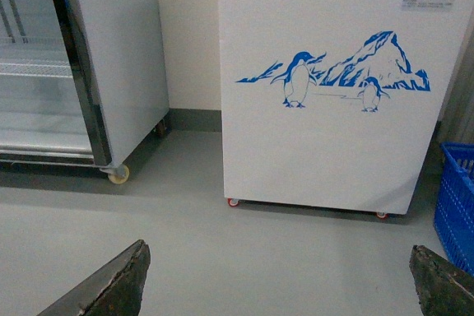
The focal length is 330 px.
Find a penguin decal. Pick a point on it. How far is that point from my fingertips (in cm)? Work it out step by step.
Where the fingertips would meet: pixel (278, 254), depth: about 10.2 cm
Penguin decal: pixel (371, 92), depth: about 72.9 cm
Ahead = object depth - fingertip depth = 72.9 - 10.2 = 62.7 cm
Right of the fingertips: about 26.2 cm
Down from the fingertips: about -22.9 cm
Total distance = sqrt(ahead^2 + right^2 + down^2) = sqrt(62.7^2 + 26.2^2 + (-22.9)^2) = 71.7 cm
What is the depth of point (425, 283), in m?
0.092
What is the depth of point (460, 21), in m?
0.638
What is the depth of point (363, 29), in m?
0.670
